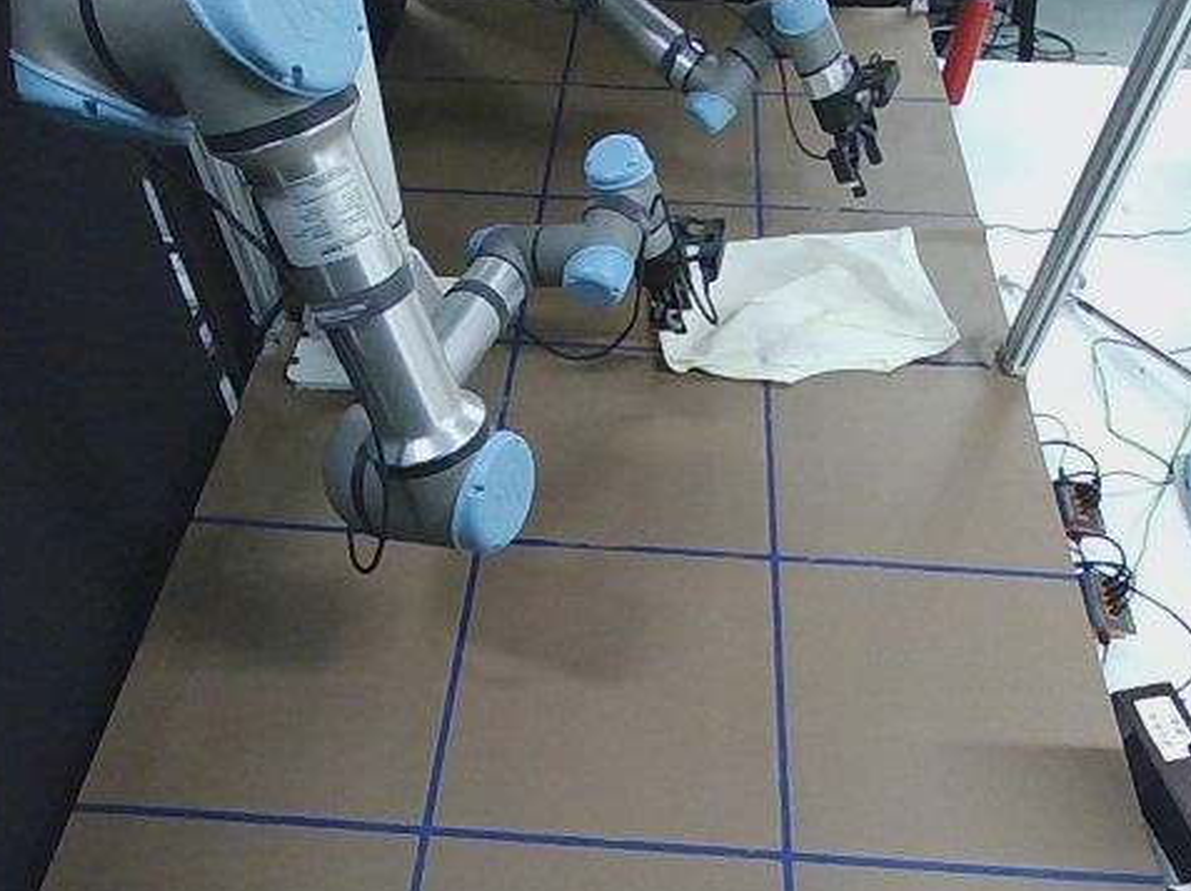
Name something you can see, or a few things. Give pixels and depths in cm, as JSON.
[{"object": "aluminium frame post", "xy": [1092, 203], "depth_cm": 119.0}, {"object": "red fire extinguisher", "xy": [972, 31], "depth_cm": 196.9}]
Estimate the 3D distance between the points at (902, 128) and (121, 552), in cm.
164.0
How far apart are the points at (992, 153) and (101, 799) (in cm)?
204.3
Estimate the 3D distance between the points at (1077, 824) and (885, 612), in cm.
32.5
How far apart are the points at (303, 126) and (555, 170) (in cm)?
123.2
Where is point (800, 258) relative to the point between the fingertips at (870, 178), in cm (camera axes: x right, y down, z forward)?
-11.0, 12.2, 3.7
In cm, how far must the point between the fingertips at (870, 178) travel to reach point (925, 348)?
32.6
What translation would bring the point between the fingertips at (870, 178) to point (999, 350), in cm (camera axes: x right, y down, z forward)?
17.0, 31.7, -11.2
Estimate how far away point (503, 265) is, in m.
1.105
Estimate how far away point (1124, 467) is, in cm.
145.9
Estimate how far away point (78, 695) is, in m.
1.109
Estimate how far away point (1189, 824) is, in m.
1.070
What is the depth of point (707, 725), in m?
1.090
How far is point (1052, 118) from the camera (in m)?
2.056
